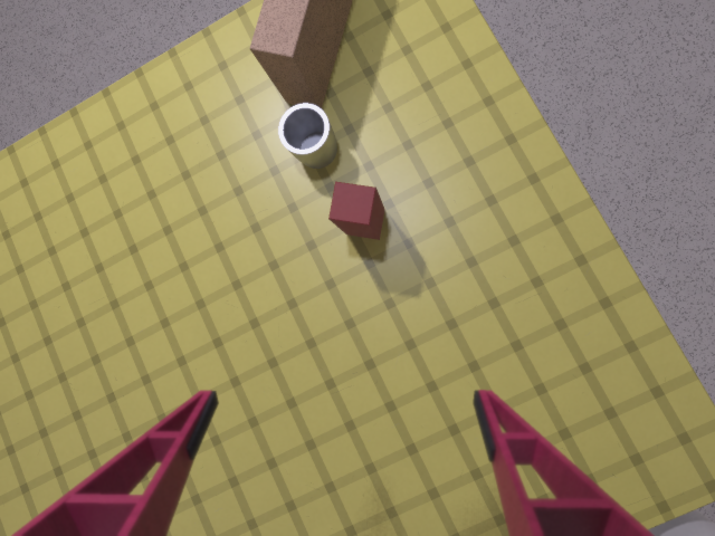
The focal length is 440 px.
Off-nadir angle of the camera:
9 degrees
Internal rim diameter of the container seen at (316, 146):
43 mm
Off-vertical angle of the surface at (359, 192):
90 degrees
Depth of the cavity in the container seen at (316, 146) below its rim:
58 mm
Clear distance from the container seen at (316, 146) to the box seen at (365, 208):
50 mm
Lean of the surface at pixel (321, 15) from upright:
0 degrees
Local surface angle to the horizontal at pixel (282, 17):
0 degrees
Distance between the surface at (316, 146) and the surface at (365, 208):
97 mm
